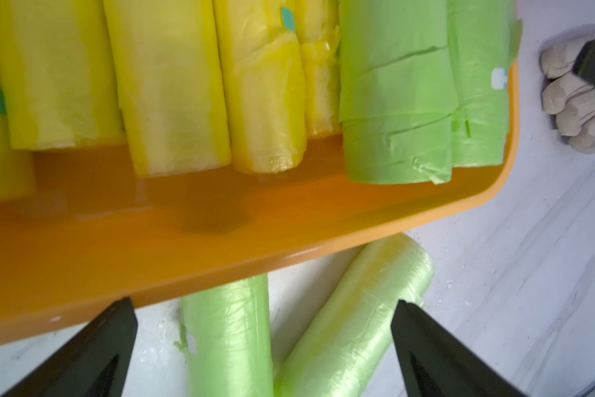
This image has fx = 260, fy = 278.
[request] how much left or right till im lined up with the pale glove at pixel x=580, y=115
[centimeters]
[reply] right 36.7cm
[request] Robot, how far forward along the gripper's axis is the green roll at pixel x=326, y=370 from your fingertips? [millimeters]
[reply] 31mm
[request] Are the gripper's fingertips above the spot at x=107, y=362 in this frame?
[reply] yes
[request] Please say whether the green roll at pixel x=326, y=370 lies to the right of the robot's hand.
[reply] yes
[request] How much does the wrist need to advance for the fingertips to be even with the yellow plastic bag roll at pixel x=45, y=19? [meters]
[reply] 0.055m
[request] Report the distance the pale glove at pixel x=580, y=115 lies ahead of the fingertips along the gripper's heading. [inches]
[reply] 9.5in
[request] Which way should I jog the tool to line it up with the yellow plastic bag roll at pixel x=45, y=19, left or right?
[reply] left
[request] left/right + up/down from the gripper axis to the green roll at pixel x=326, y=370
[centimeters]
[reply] right 3.2cm, then down 9.2cm
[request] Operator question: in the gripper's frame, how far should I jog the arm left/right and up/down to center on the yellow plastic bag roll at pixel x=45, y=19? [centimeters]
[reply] left 9.2cm, then up 9.2cm
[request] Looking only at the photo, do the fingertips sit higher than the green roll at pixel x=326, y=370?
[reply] yes
